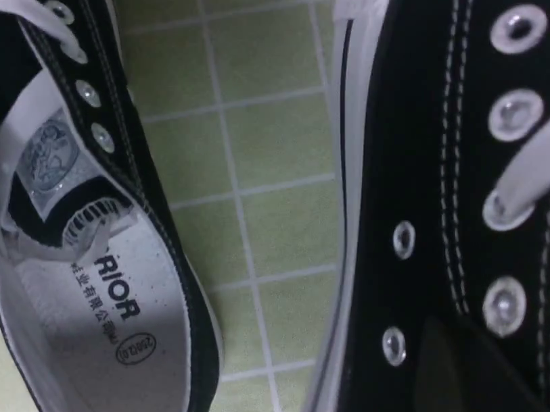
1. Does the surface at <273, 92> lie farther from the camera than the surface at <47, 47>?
Yes
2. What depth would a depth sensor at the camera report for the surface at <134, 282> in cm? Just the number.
24.7
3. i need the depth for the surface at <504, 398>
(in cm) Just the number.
8.9
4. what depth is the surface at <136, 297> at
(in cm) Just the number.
24.7
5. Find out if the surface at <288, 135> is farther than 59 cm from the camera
No
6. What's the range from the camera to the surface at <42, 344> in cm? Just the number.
23.3
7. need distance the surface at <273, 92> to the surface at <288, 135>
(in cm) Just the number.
2.0
